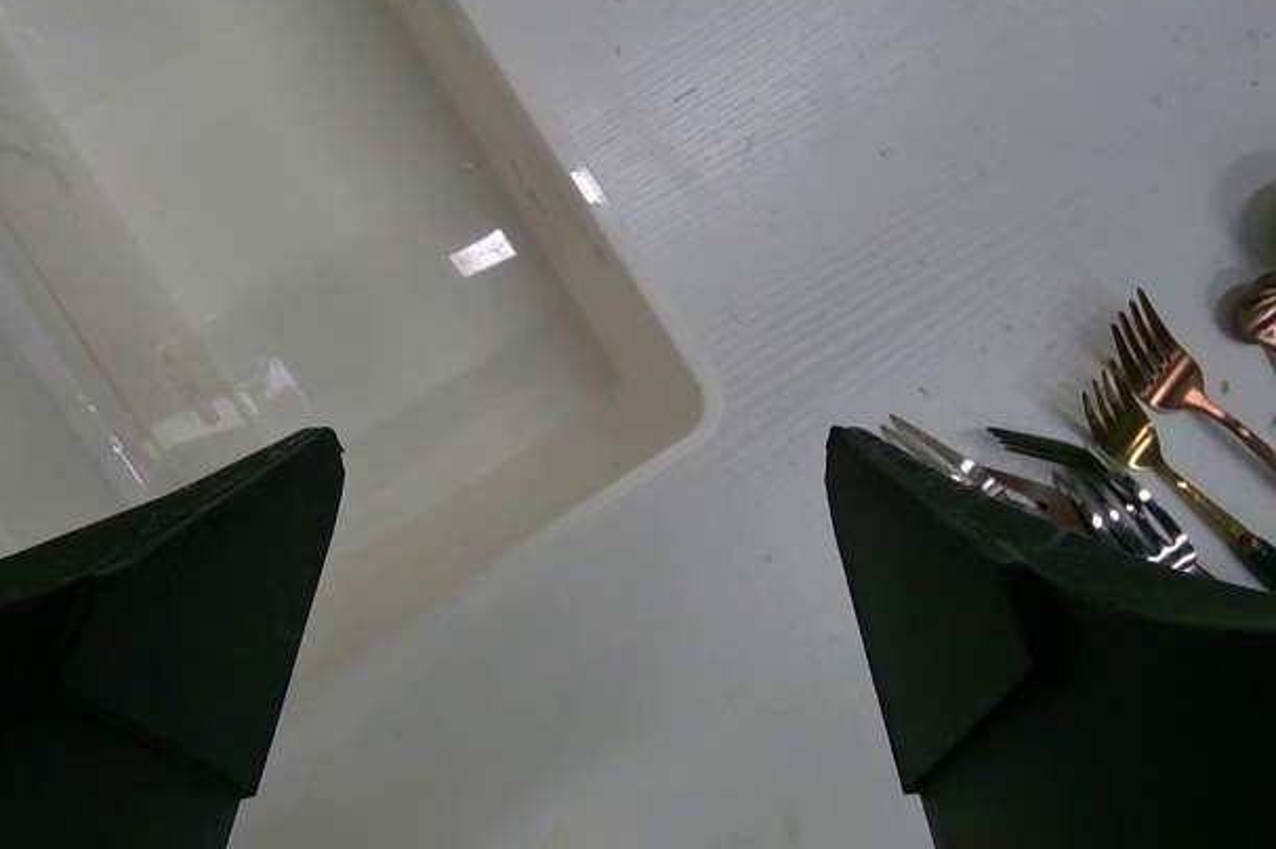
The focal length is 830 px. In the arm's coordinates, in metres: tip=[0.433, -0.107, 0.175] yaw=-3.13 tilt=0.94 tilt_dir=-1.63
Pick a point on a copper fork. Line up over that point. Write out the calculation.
Copper fork: pixel (1165, 377)
Where the gripper would land: (556, 420)
Offset right in the image: about 0.241 m
Offset up in the image: about 0.015 m
Image right, in the arm's axes = (cos(yaw), sin(yaw)) = (cos(-3.13), sin(-3.13)) = (-1.000, -0.012)
Image up, in the arm's axes = (-sin(yaw), cos(yaw)) = (0.012, -1.000)
Move = offset right * image right + offset up * image up = 0.241 * (-1.000, -0.012) + 0.015 * (0.012, -1.000) = (-0.241, -0.018) m
New position = tip + move = (0.433, -0.107) + (-0.241, -0.018) = (0.192, -0.125) m
Length of the move = sqrt((-0.241)^2 + (-0.018)^2) = 0.242 m
Lined up already (within 0.02 m)? 0.242 >= 0.02, so no
